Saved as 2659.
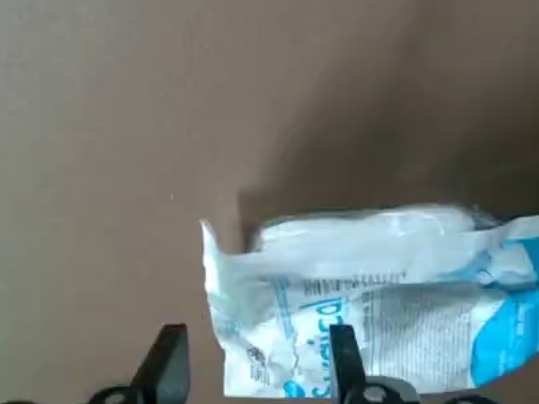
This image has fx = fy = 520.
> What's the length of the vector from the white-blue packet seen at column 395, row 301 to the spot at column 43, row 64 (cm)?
11.6
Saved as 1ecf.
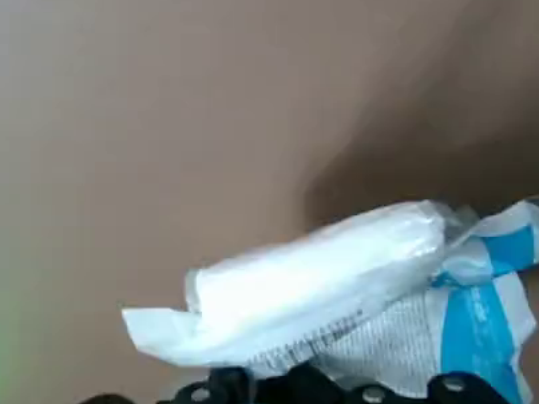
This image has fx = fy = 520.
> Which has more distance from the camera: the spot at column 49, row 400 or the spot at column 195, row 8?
spot at column 49, row 400
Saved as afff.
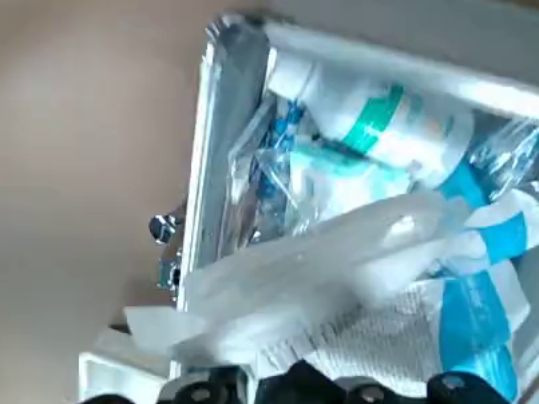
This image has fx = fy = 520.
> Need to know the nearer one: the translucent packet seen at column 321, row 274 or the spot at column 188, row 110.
translucent packet seen at column 321, row 274
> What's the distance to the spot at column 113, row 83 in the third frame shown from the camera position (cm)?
32.4
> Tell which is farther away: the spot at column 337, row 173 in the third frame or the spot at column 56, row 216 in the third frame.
spot at column 56, row 216 in the third frame
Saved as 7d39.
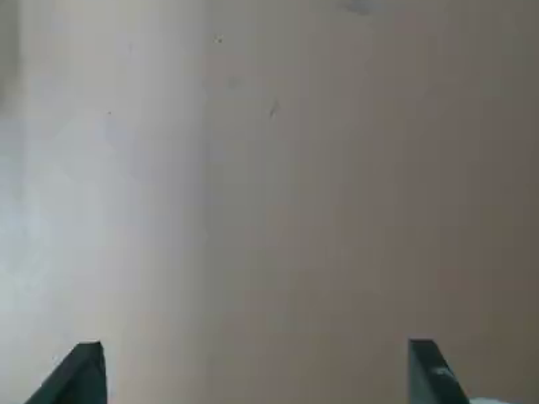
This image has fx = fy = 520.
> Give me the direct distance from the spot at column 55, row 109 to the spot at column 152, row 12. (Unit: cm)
16.1
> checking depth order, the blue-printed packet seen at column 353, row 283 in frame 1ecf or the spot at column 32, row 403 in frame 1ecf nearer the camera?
blue-printed packet seen at column 353, row 283 in frame 1ecf
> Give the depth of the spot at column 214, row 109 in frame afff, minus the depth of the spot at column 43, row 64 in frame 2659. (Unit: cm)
6.5
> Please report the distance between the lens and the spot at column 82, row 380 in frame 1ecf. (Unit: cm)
25.7
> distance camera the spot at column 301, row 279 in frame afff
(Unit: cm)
12.4
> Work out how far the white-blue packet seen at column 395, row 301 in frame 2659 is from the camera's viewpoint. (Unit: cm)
15.8
